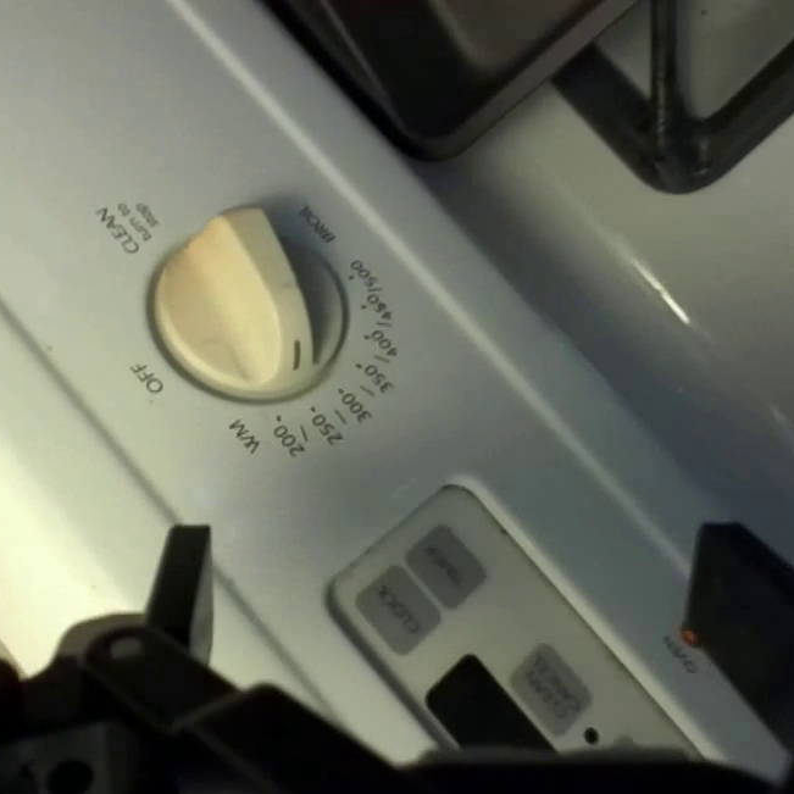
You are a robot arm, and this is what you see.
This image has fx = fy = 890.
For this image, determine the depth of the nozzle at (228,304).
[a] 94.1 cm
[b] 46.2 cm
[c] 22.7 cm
[c] 22.7 cm

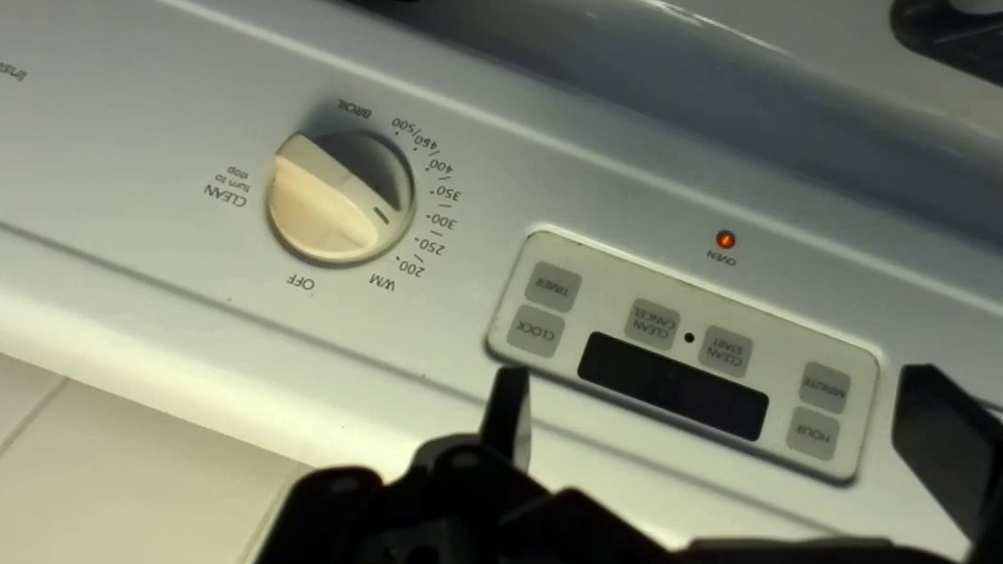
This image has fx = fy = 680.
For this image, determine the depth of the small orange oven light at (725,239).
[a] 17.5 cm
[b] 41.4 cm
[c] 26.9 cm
[c] 26.9 cm

